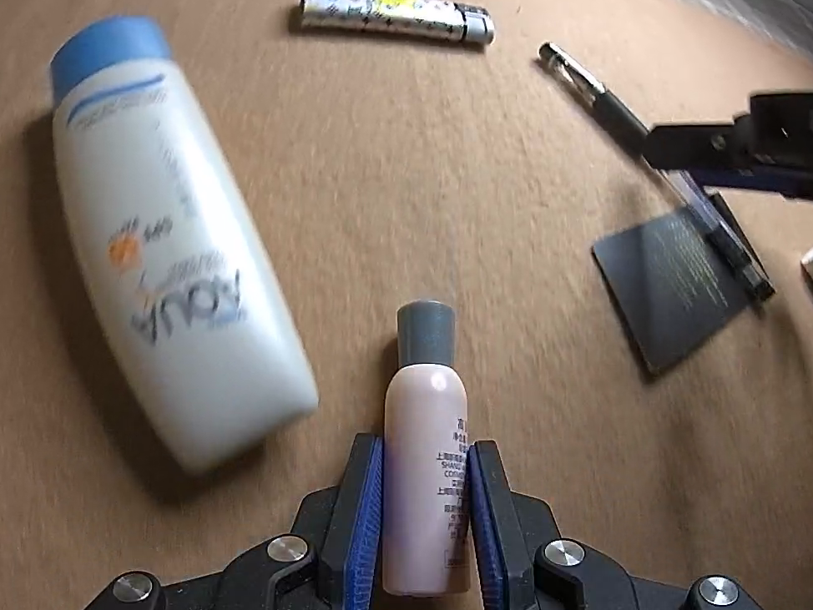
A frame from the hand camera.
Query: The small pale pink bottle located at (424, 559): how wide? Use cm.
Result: 1.8cm.
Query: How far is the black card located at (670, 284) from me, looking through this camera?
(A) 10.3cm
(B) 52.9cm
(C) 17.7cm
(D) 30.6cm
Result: C
